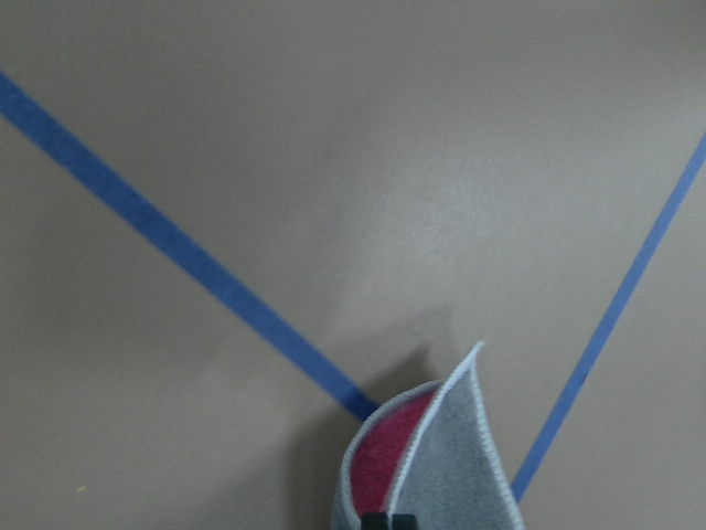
Less than 48 cm between the lens and the spot at (667, 116)? (Y/N)

Y

Less than 30 cm between the lens and the spot at (91, 428)? (Y/N)

Y

Less than 8 cm between the lens and the spot at (225, 465)? (Y/N)

N

